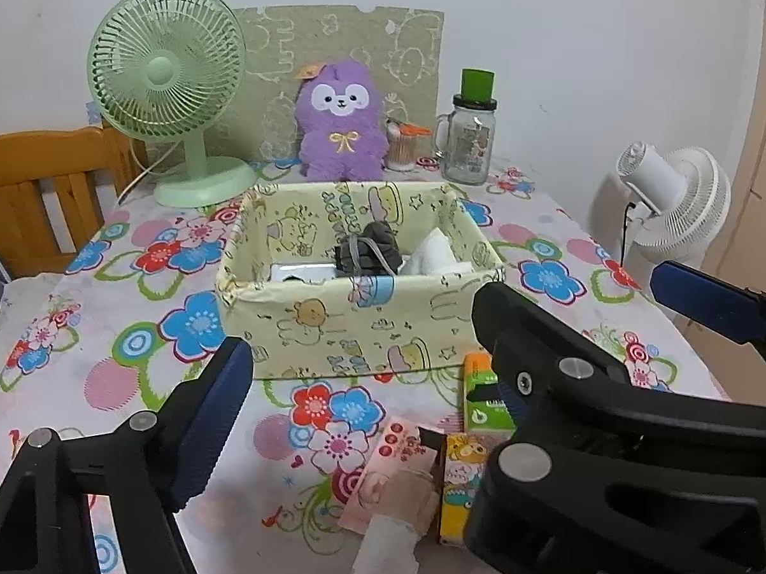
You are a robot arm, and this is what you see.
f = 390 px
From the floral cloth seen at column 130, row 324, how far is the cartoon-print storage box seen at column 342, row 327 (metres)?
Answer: 0.228 meters
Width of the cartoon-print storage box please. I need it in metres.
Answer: 0.188 meters
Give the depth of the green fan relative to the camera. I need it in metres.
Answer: 0.386 meters
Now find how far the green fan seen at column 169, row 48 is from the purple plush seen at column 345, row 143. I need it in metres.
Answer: 0.294 meters
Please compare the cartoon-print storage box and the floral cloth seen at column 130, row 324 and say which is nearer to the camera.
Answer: the cartoon-print storage box
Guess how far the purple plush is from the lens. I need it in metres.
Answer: 0.578 meters
